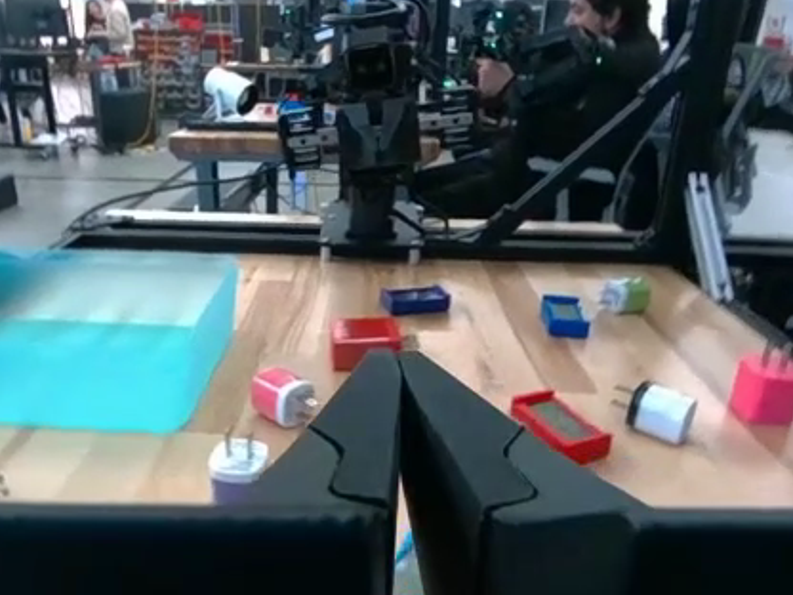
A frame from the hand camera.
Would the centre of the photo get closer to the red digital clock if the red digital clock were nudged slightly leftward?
yes
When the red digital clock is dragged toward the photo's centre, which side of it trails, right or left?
right
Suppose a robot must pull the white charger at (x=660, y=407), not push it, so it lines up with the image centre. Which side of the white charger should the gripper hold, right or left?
left
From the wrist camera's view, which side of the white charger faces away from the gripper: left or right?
right
